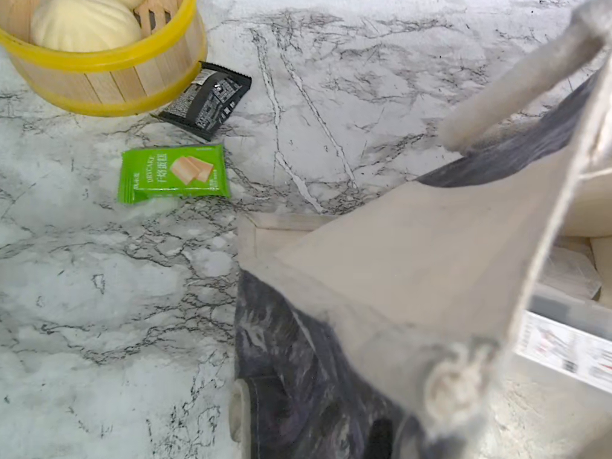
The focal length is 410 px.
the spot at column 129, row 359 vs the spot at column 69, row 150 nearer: the spot at column 129, row 359
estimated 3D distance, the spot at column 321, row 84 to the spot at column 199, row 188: 16 centimeters
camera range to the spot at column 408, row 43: 45 centimeters
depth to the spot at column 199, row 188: 36 centimeters
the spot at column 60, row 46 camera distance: 35 centimeters
